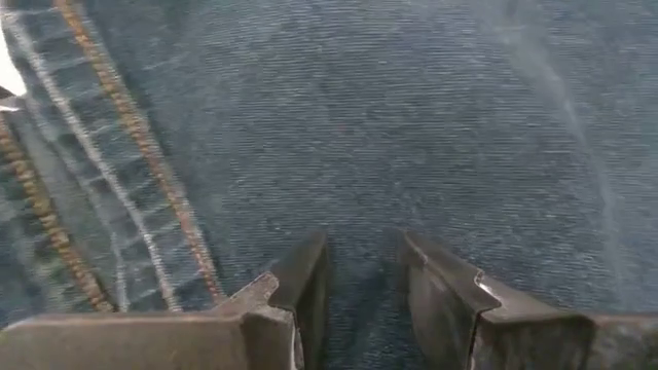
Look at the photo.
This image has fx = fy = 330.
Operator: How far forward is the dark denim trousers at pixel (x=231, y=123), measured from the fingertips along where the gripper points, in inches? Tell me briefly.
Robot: Something like 0.7 inches.
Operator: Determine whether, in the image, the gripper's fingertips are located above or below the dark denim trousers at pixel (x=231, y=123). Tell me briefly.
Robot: The gripper's fingertips appear below the dark denim trousers at pixel (x=231, y=123) in the image.
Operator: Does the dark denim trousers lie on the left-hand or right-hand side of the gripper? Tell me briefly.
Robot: Going by the photo, left.
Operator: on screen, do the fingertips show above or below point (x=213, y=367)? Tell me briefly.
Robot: In the shot, the fingertips are above point (x=213, y=367).
